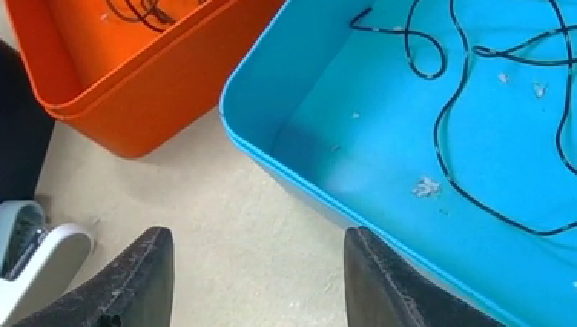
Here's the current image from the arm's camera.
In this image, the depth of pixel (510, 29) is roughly 11.5 in.
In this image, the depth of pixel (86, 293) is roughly 4.0 in.
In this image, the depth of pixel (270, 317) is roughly 11.3 in.
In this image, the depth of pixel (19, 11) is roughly 13.8 in.
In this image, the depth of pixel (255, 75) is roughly 10.9 in.
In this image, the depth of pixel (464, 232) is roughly 10.6 in.
